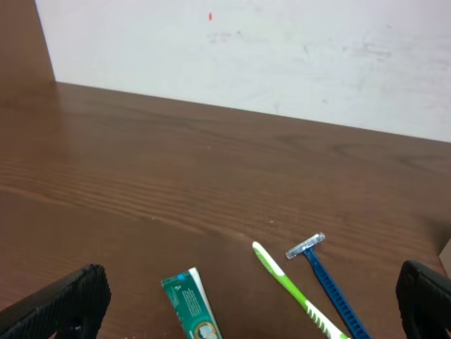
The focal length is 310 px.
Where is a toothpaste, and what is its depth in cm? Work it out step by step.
Pixel: (192, 303)
Opposite edges: (176, 315), (209, 302)
Apparent size = √((209 - 176)² + (315 - 302)²) = 35 px
Real size ≈ 2.7 cm
Distance from the camera = focal length × real size / apparent size = 310 × 2.7 / 35 = 23.9 cm
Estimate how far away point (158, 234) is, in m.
0.327
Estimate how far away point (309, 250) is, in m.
0.317
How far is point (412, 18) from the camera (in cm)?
48.1
